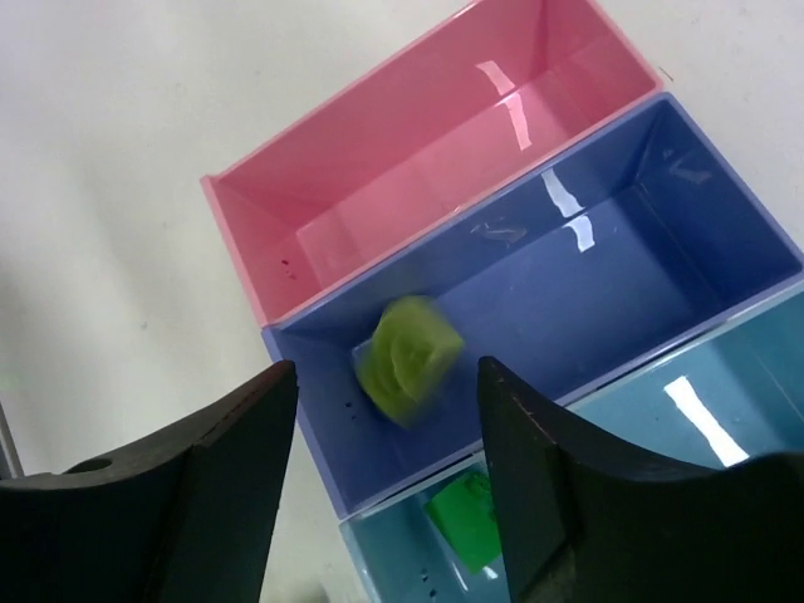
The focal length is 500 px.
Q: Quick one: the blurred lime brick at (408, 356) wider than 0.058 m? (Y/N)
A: N.
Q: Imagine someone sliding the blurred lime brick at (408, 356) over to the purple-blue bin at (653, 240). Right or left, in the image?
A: Right.
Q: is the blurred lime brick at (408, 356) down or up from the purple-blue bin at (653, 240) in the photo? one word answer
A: Down.
